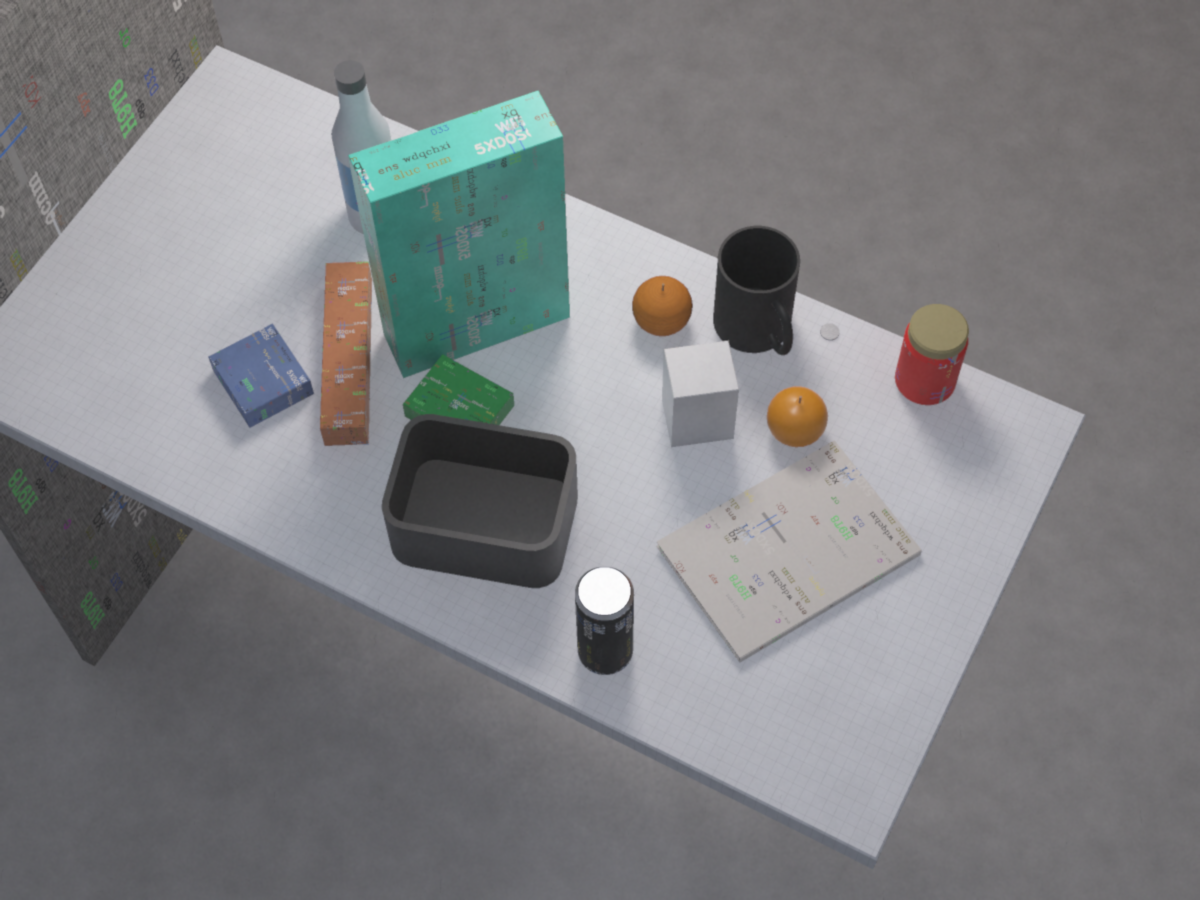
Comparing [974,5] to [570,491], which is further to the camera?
[974,5]

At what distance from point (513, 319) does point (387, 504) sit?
0.268 m

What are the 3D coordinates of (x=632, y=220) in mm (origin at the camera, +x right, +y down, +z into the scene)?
(51, -357, 2911)

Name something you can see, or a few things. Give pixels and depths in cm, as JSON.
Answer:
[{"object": "box", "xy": [699, 393], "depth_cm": 181.2}, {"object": "can", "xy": [604, 620], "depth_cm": 165.9}]

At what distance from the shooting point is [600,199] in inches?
115.43

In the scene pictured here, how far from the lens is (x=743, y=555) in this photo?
71.72 inches

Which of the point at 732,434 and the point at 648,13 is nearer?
the point at 732,434

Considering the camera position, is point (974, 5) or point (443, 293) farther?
point (974, 5)

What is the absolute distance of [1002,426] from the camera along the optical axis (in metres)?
1.903

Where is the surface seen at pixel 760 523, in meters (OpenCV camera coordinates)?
(0.157, 0.072, 1.839)

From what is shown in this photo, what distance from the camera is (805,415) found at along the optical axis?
6.064 ft

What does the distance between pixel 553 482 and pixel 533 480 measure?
20mm

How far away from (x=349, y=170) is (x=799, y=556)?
608 mm

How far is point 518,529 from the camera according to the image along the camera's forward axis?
6.056 ft

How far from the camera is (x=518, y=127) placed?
5.630ft

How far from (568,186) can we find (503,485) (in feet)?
3.824

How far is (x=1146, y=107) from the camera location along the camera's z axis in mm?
3013

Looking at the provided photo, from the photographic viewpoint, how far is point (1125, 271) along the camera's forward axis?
285.6 centimetres
